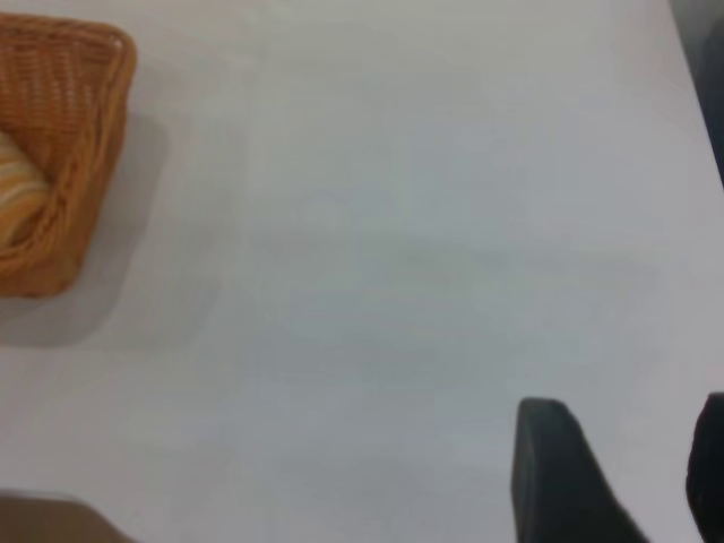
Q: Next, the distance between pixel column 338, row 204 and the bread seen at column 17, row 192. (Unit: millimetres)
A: 216 mm
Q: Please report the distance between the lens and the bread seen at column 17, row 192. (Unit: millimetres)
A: 438 mm
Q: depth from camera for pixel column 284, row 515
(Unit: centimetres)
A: 40.3 cm
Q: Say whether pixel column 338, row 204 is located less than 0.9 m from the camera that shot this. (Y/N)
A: Y
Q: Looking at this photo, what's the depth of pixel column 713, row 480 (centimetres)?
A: 12.1 cm
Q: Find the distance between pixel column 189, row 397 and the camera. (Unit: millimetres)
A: 435 mm
